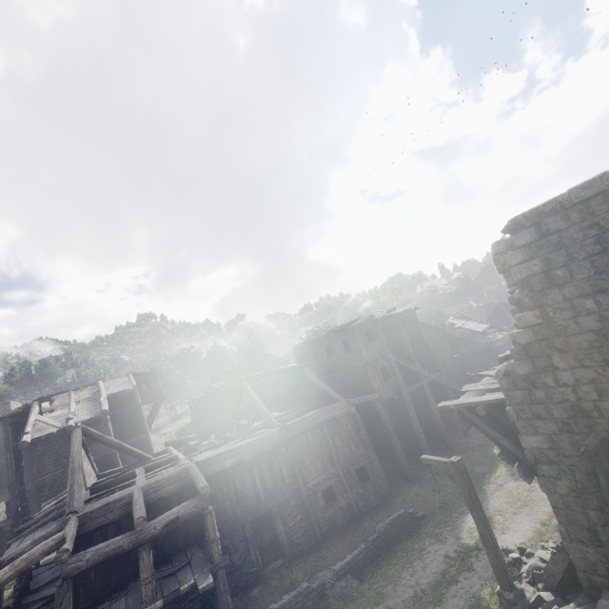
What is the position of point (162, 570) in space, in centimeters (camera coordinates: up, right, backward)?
(-940, -503, -1076)

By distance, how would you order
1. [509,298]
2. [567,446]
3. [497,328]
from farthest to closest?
[497,328] > [509,298] > [567,446]

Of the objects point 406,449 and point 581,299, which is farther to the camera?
point 406,449

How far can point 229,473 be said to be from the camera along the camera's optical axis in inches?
575

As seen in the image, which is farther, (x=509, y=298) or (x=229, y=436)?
(x=229, y=436)

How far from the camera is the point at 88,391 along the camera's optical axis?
26750 mm

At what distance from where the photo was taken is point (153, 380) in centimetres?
3064

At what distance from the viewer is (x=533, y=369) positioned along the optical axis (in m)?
8.29

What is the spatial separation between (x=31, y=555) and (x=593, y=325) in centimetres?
1729

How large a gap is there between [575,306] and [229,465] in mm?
14650

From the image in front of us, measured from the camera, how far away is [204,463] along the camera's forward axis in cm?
1420

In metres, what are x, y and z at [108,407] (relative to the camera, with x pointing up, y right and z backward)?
(-8.87, -16.81, -26.17)

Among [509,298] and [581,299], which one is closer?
[581,299]

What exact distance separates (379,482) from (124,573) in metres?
12.9

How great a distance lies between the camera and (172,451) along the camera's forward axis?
19.4 m

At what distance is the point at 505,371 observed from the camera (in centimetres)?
886

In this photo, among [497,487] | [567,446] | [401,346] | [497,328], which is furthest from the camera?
[497,328]

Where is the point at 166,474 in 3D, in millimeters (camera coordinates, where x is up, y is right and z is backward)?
(-7696, -6273, -13797)

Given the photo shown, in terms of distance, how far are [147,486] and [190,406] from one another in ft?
90.2

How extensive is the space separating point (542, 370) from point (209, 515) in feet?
40.8

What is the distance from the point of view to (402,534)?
1408 cm

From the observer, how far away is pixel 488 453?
65.1 feet

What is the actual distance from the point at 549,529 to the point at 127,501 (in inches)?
662
